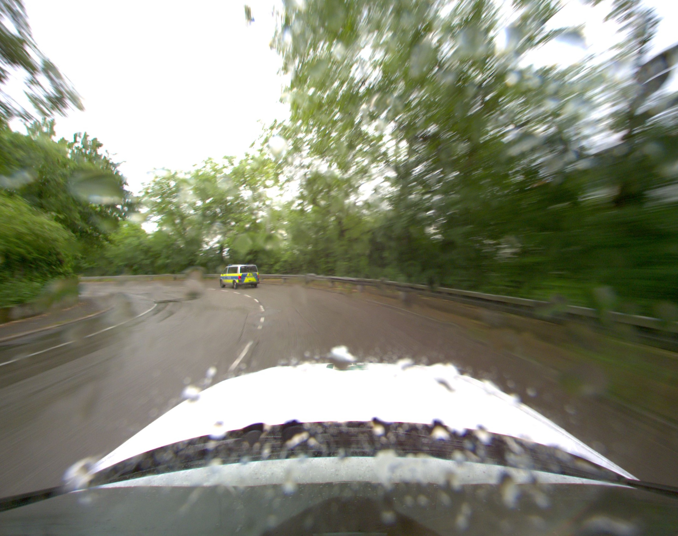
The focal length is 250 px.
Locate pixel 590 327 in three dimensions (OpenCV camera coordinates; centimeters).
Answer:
(324, 79, 333)

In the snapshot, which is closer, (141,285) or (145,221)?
(141,285)

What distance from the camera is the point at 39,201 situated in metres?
12.6

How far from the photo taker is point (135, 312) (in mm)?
10912

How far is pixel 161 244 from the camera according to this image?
1380 inches

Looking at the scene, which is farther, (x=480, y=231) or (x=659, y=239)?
(x=480, y=231)

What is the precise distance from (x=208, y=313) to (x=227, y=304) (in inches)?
84.6

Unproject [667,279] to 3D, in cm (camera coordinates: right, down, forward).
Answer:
(518, 21, 405)

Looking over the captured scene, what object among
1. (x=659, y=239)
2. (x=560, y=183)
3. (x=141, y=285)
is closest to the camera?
(x=659, y=239)

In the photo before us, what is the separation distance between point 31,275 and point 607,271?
1917cm

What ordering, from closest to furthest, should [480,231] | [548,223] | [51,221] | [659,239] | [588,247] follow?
[659,239], [588,247], [548,223], [480,231], [51,221]

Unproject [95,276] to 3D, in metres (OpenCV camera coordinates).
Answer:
(-34.79, 1.43, 35.52)

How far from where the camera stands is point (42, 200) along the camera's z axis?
40.5 ft

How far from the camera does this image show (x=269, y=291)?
1715 centimetres

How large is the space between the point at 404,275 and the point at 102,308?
1480 centimetres

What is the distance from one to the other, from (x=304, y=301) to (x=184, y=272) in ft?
105

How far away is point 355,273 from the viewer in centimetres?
1798

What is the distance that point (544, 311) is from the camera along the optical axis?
157 inches

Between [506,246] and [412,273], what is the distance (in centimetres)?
432

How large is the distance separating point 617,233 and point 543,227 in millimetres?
2383

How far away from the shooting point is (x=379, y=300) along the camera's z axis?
986cm

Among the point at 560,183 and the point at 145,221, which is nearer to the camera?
the point at 560,183

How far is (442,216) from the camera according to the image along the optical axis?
9278mm
